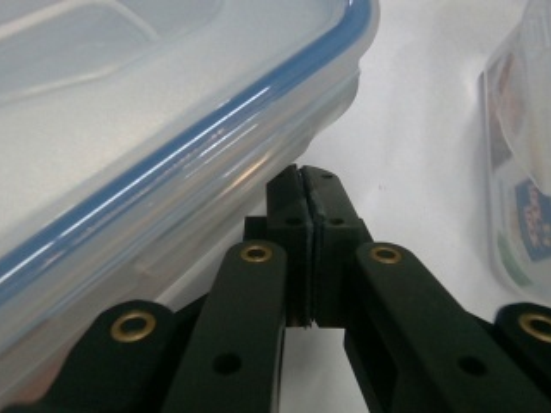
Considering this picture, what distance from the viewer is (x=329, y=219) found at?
0.085 m

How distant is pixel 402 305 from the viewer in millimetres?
63

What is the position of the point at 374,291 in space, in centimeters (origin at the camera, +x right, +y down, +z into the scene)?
(1.8, 1.5, 6.7)

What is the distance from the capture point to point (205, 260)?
11.0cm

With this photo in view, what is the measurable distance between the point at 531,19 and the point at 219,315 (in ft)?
0.505

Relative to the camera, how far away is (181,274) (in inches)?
4.13

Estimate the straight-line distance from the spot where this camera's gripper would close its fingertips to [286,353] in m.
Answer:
0.047

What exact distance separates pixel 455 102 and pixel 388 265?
0.400 ft

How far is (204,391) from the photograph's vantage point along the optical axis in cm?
4.7

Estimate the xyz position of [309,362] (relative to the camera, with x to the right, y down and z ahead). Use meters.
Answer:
(0.010, 0.046, 0.109)

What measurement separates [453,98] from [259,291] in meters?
0.142

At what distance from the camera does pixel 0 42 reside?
0.140 metres

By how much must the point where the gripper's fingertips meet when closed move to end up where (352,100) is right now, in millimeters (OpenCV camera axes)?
(27, -38, 44)

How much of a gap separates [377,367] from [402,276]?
0.017m

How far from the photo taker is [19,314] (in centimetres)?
7.2

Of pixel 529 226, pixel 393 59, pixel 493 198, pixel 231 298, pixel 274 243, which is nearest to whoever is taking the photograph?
pixel 231 298

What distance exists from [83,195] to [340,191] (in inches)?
3.22

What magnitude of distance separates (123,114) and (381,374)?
12.0 centimetres

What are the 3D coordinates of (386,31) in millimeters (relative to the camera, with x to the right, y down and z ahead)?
(52, -82, 176)

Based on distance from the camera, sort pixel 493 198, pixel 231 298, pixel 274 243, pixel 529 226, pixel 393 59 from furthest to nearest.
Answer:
1. pixel 393 59
2. pixel 493 198
3. pixel 529 226
4. pixel 274 243
5. pixel 231 298

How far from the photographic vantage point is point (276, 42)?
16.2 cm

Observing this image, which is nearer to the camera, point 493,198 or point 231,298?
point 231,298

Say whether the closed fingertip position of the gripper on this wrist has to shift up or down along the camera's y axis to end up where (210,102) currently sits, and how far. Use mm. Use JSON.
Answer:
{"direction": "up", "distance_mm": 34}

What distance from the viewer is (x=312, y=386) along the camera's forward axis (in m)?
0.107

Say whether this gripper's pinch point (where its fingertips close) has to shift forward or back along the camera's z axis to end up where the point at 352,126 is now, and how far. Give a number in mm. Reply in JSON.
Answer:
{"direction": "forward", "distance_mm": 41}

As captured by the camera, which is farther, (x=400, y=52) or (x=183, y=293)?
(x=400, y=52)
